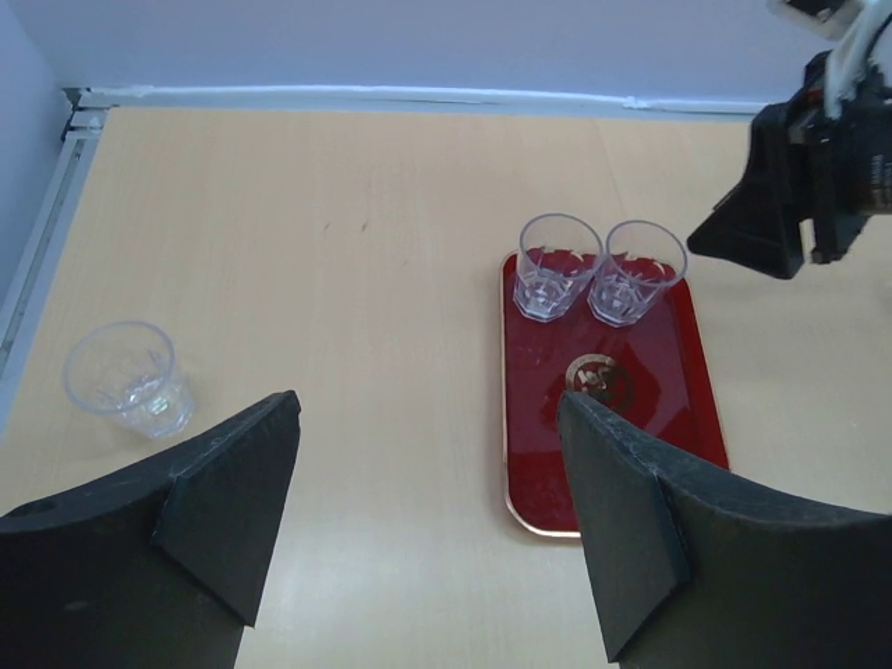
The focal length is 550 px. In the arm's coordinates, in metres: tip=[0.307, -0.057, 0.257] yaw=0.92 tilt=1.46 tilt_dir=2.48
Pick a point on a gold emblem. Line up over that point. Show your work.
Gold emblem: pixel (595, 375)
Spot straight below the gripper: (409, 568)
Gap right in the image ≈ 0.142 m
Gap up in the image ≈ 0.143 m
Image right, in the arm's axes = (cos(yaw), sin(yaw)) = (cos(0.92), sin(0.92)) = (0.606, 0.796)
Image up, in the arm's axes = (-sin(yaw), cos(yaw)) = (-0.796, 0.606)
Move = gap right * image right + gap up * image up = 0.142 * (0.606, 0.796) + 0.143 * (-0.796, 0.606) = (-0.028, 0.200) m
New position = tip + move = (0.307, -0.057) + (-0.028, 0.200) = (0.279, 0.143) m
Length of the move = sqrt((-0.028)^2 + 0.200^2) = 0.202 m
Lined up before the move (within 0.02 m)? 0.202 >= 0.02, so no
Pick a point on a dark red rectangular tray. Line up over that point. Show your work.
Dark red rectangular tray: pixel (646, 368)
Spot straight below the gripper: (409, 568)
Gap right in the image ≈ 0.185 m
Gap up in the image ≈ 0.151 m
Image right, in the arm's axes = (cos(yaw), sin(yaw)) = (cos(0.92), sin(0.92)) = (0.606, 0.796)
Image up, in the arm's axes = (-sin(yaw), cos(yaw)) = (-0.796, 0.606)
Move = gap right * image right + gap up * image up = 0.185 * (0.606, 0.796) + 0.151 * (-0.796, 0.606) = (-0.008, 0.239) m
New position = tip + move = (0.307, -0.057) + (-0.008, 0.239) = (0.299, 0.182) m
Length of the move = sqrt((-0.008)^2 + 0.239^2) = 0.239 m
Lined up before the move (within 0.02 m)? 0.239 >= 0.02, so no
